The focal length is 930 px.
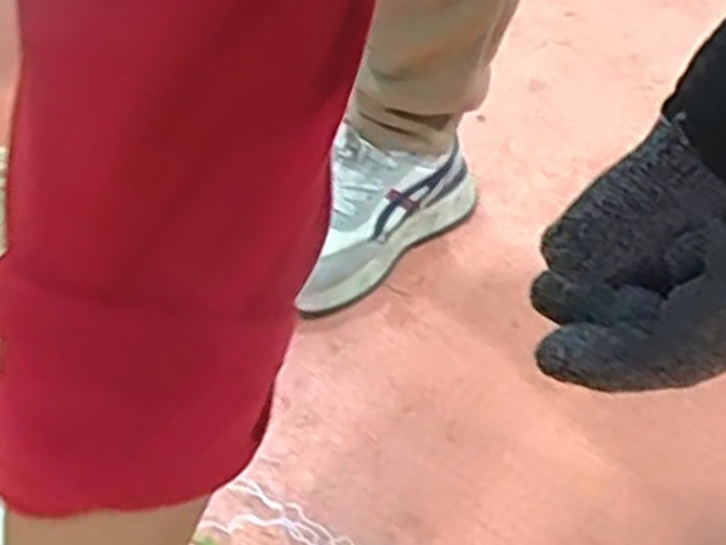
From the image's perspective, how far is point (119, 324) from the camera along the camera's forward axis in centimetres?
23.7

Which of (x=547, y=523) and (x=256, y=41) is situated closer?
(x=256, y=41)

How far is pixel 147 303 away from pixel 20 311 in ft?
0.114

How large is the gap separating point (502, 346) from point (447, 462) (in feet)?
0.412

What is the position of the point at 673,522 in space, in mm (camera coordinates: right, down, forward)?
(188, 150, 583)

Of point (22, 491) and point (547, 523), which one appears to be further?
point (547, 523)

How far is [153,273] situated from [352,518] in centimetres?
38.5

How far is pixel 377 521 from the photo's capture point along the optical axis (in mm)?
586

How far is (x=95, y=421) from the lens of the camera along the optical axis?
0.816ft

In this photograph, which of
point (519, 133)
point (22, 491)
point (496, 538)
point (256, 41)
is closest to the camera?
point (256, 41)

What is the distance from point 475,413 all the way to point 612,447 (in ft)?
0.311

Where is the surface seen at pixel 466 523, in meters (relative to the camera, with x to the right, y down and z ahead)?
(0.063, 0.152, 0.587)

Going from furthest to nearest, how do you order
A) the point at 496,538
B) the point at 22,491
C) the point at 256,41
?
1. the point at 496,538
2. the point at 22,491
3. the point at 256,41

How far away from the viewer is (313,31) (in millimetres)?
220

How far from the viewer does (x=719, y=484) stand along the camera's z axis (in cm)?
60.7

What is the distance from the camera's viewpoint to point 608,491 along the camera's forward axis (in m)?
0.603

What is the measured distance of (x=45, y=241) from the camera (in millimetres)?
228

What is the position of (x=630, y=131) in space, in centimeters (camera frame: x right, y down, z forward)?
(27.4, -14.5, 95.2)

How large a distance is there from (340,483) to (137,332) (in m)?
0.389

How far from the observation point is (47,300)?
0.234m

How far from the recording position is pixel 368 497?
600mm

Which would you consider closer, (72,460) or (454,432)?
(72,460)

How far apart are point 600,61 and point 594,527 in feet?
2.393
